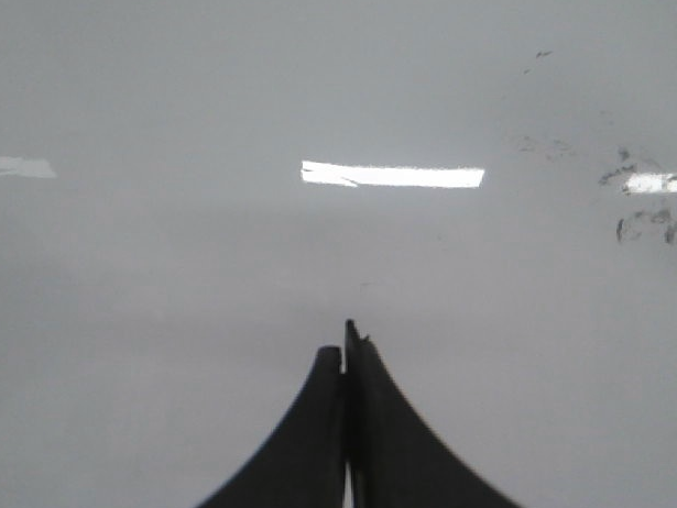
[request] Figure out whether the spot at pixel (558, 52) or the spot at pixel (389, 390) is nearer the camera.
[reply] the spot at pixel (389, 390)
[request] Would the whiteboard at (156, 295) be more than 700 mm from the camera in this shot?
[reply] nope
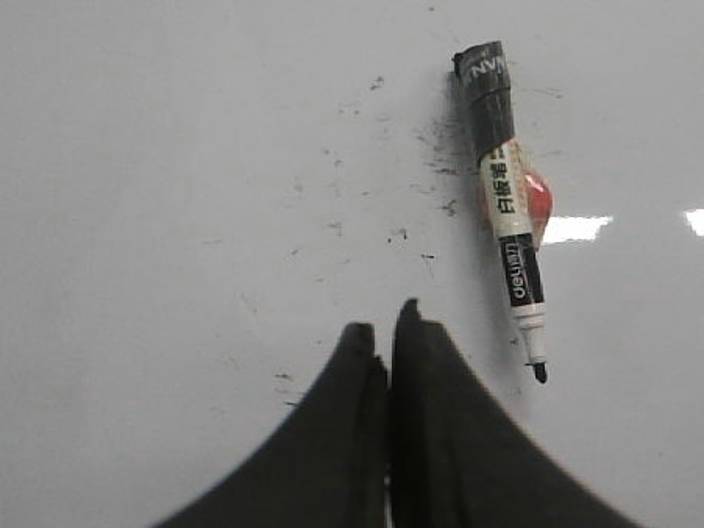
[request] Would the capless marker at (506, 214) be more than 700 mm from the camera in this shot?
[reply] nope
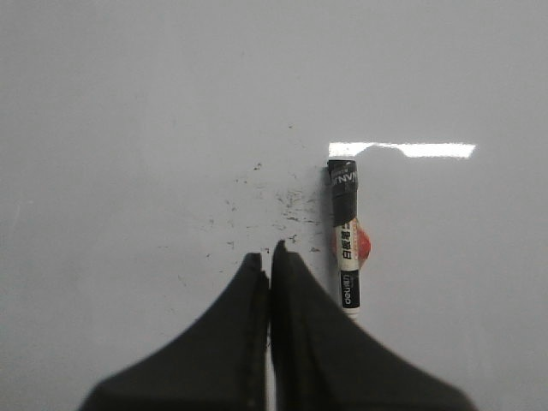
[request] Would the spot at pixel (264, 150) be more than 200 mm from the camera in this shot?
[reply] yep
